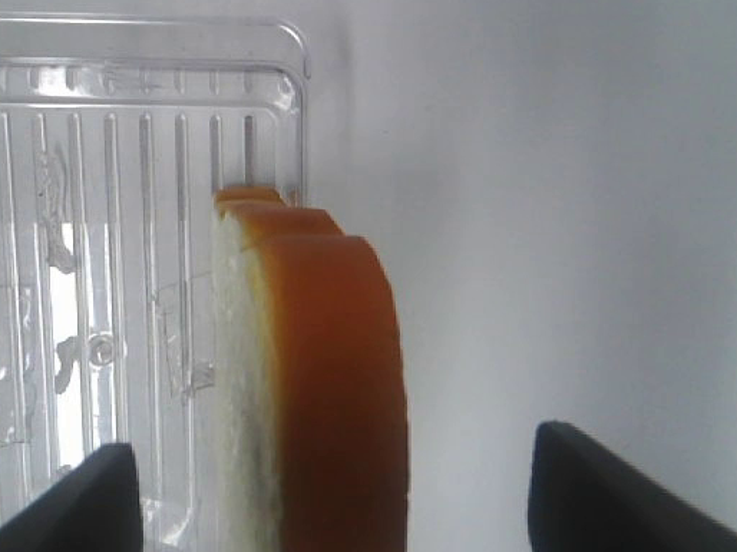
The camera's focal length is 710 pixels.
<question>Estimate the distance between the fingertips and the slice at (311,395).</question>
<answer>roughly 1.9 centimetres</answer>
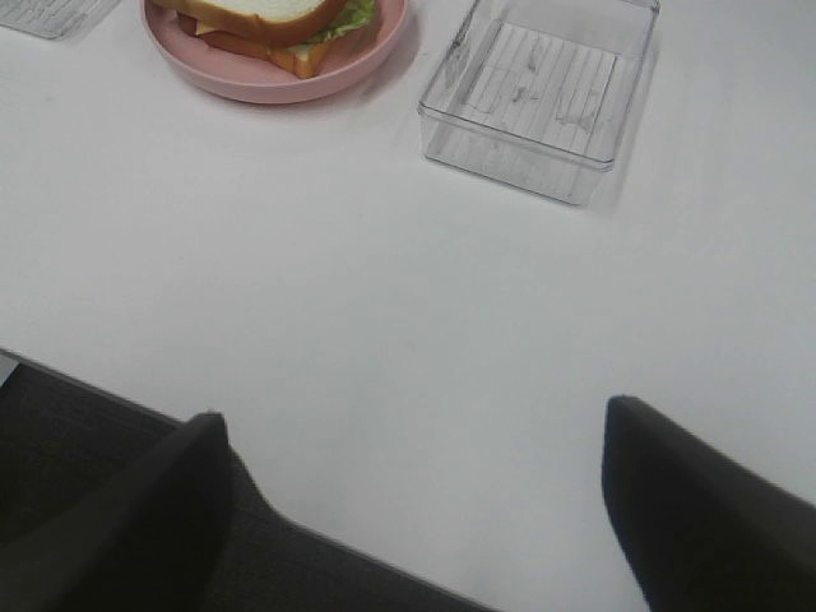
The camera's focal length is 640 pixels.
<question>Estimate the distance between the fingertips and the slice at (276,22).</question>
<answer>roughly 40.5 centimetres</answer>
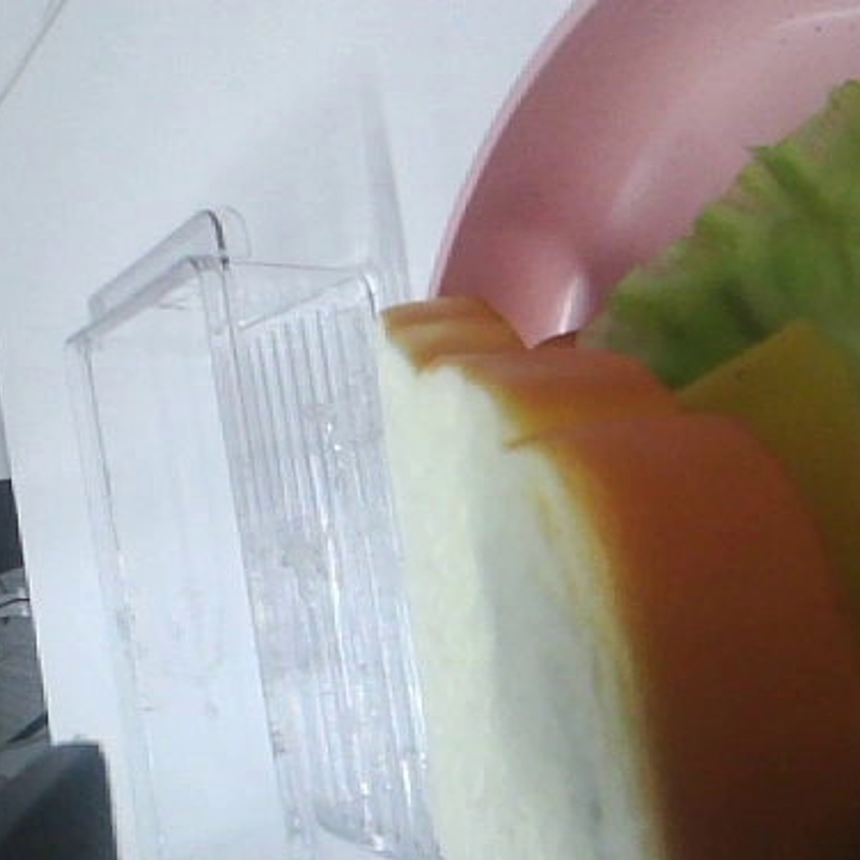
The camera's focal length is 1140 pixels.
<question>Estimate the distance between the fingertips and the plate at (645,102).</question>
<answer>roughly 13.0 centimetres</answer>
